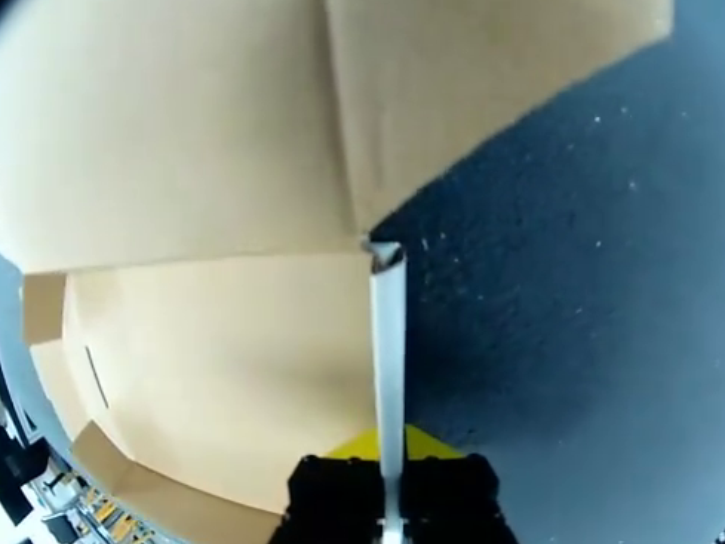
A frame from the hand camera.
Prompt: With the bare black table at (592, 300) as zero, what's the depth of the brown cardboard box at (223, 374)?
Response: 1.1 inches

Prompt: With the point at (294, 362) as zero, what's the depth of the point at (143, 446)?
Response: 1.2 inches

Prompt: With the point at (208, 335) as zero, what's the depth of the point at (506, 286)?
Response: -0.8 inches

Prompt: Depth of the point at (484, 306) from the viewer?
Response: 3.6 inches

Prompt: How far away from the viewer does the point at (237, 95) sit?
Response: 3.8 inches

